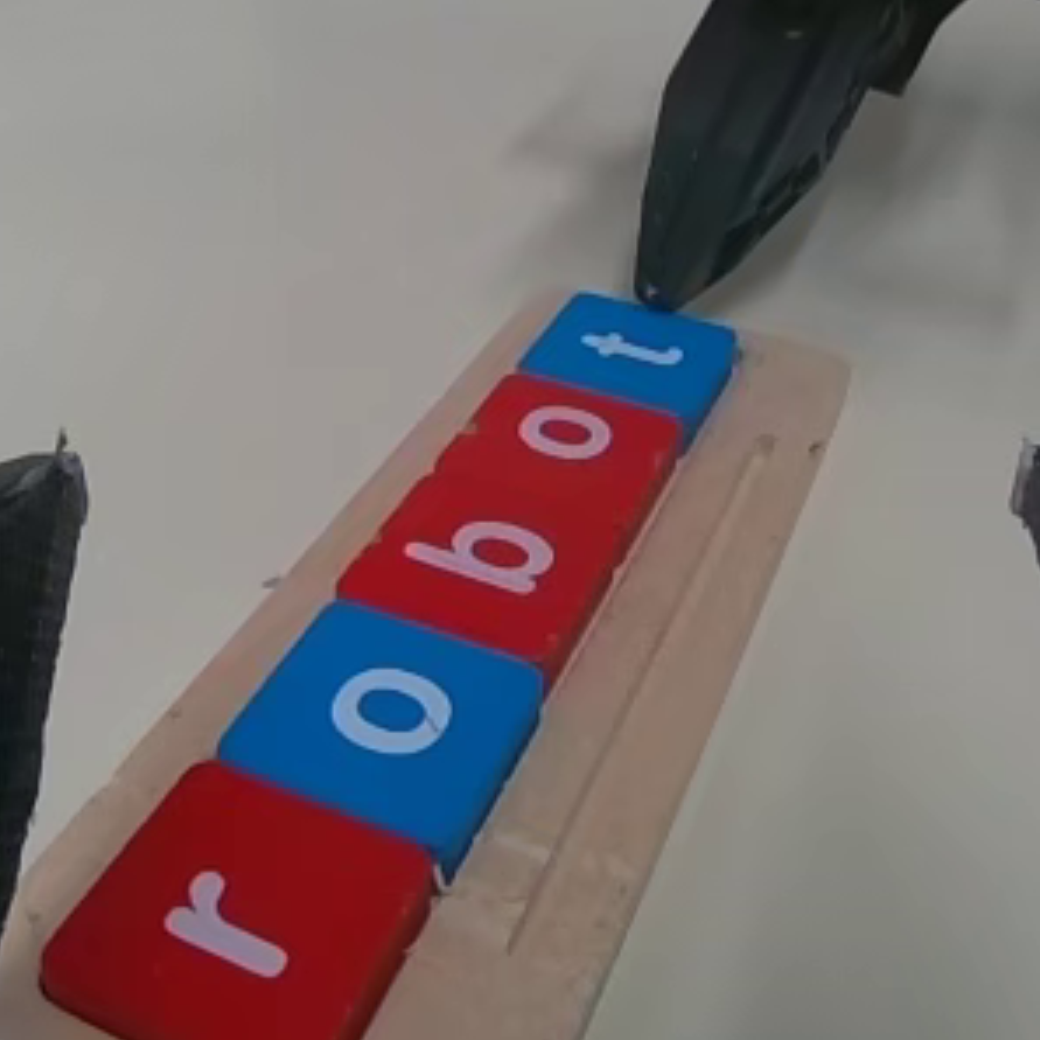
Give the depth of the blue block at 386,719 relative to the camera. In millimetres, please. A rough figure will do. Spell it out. one hundred sixty-five millimetres
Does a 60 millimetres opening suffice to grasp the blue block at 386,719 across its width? yep
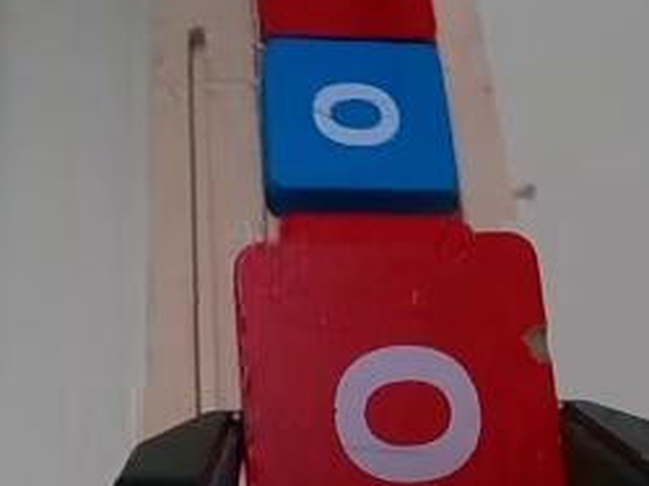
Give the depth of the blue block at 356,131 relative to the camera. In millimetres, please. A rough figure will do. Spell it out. one hundred seventy-one millimetres
